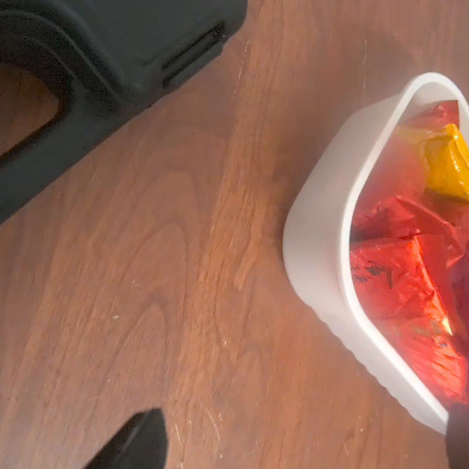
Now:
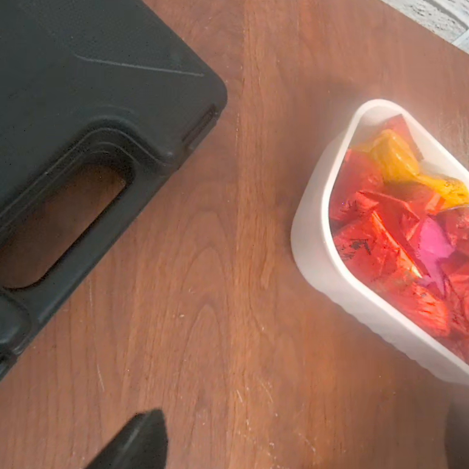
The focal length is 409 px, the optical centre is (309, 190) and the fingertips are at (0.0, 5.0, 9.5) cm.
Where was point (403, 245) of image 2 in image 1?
[439, 288]
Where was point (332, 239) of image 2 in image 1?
[348, 255]
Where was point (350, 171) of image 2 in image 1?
[389, 166]
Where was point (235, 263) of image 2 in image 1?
[205, 250]
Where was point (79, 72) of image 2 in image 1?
out of view
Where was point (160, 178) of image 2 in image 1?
[115, 119]
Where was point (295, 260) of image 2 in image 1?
[284, 259]
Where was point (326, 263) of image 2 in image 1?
[330, 281]
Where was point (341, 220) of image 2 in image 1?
[363, 230]
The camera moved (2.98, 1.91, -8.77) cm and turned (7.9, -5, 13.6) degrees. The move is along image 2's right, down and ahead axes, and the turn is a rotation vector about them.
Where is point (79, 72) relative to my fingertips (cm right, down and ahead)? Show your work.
In image 1: out of view, so can't triangulate
Estimated depth ≈ 21.2 cm
Right of the camera ≈ -11.9 cm
Down from the camera ≈ -5.8 cm
From the fingertips = (right, down, depth) - fingertips = (-11.9, -5.8, 21.2) - (0.0, 5.0, 9.5) = (-11.9, -10.8, 11.7) cm
Between the fingers? no
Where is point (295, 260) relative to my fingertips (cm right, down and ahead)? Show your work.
In image 1: (284, 259)
Lens distortion: small
With the camera's turn undone = (284, 259) rotated by (-7.9, 5, -13.6) degrees = (344, 318)
Shift in y = 318 - 260 = 58 px
Pixels from centre = 318 - 190 = 128 px
Depth = (focal length · move down - pixels from centre · move ahead) / shift = (409 · 1.91 - 128 · (-8.77)) / 58 = (781.19 - (-1122.56)) / 58 = 1903.75 / 58 = 32.8 cm
Right of the camera ≈ -1.1 cm
Down from the camera ≈ 5.2 cm
From the fingertips = (right, down, depth) - fingertips = (-1.1, 5.2, 32.8) - (0.0, 5.0, 9.5) = (-1.1, 0.2, 23.3) cm
Between the fingers? no
